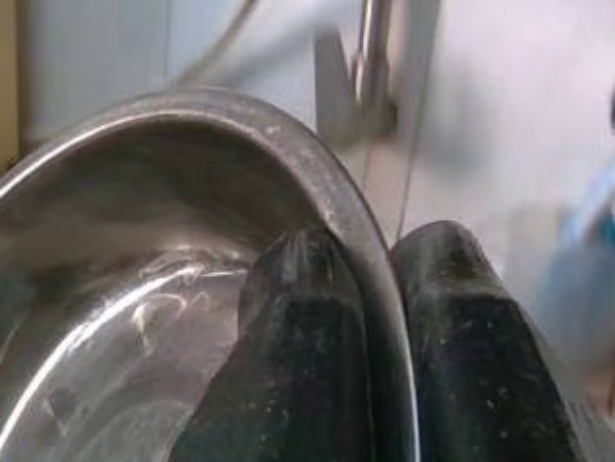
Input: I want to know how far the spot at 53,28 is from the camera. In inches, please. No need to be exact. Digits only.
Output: 23
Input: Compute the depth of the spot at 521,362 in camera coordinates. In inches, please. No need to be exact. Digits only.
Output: 3
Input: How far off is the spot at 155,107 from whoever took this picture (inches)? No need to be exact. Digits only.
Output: 5
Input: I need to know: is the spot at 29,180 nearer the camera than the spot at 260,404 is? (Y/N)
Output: N
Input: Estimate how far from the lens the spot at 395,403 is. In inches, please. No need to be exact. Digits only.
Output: 3
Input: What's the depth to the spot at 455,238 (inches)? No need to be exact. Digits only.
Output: 4
